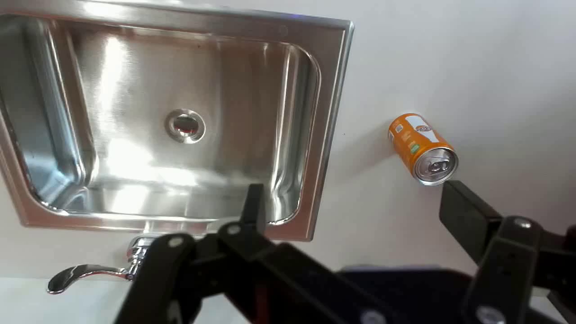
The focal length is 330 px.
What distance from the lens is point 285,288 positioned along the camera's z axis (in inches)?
3.23

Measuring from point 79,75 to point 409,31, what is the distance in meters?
0.486

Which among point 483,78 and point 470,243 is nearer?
point 470,243

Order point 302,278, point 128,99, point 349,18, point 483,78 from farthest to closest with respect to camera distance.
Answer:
point 128,99 > point 483,78 > point 349,18 > point 302,278

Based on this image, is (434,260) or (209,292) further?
(434,260)

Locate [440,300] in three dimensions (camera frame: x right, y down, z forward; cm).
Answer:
(3.7, 3.5, 8.2)

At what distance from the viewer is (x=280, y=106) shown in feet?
1.775

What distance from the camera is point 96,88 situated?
0.520m

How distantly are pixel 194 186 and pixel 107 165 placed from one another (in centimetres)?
15.7

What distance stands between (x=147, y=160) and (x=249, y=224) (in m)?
0.537

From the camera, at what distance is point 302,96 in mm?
492

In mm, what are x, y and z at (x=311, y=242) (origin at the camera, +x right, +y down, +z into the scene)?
(37, 151, 591)

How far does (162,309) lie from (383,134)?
1.458 ft

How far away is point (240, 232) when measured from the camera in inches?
4.37

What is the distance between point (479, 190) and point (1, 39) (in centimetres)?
72.9

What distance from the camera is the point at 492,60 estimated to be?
434mm

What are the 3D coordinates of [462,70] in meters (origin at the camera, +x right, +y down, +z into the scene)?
(0.229, -0.118, 0.440)

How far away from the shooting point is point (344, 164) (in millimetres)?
509

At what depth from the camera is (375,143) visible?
49.2 centimetres

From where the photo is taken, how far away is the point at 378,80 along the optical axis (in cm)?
44.4

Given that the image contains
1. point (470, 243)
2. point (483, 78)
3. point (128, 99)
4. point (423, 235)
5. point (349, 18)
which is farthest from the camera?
point (423, 235)

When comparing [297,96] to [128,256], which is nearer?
[297,96]

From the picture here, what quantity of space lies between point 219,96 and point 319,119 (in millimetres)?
176
